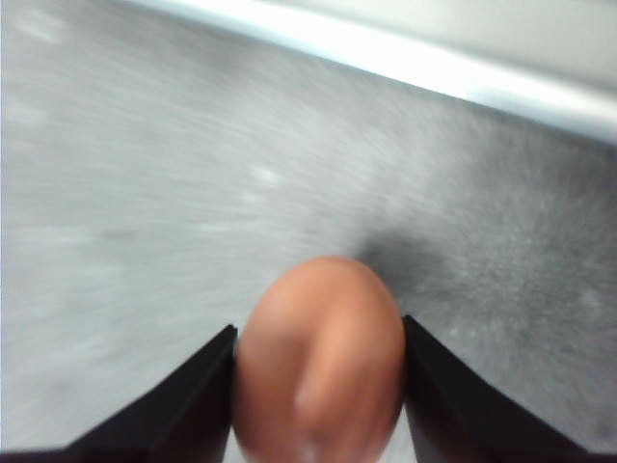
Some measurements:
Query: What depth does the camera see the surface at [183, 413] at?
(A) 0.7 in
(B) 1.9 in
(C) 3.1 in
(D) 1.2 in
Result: C
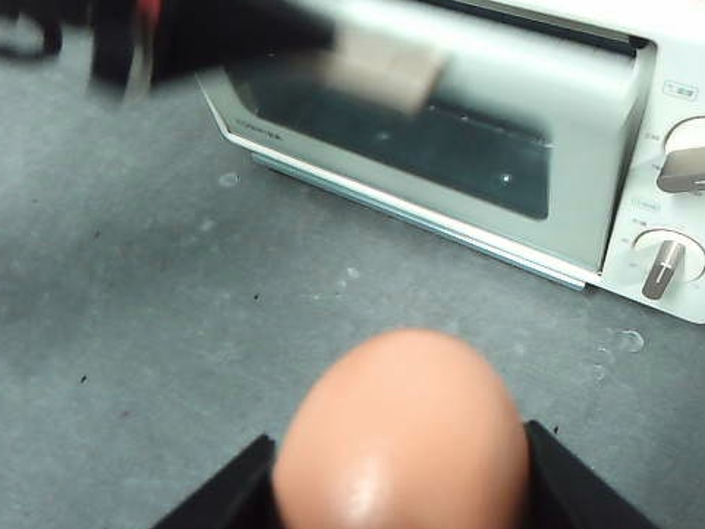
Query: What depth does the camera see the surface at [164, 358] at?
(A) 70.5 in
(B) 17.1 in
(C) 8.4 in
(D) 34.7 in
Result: B
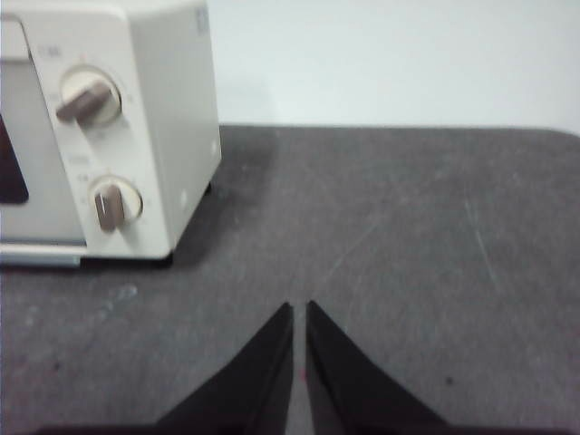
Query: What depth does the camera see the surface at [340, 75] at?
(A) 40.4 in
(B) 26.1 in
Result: B
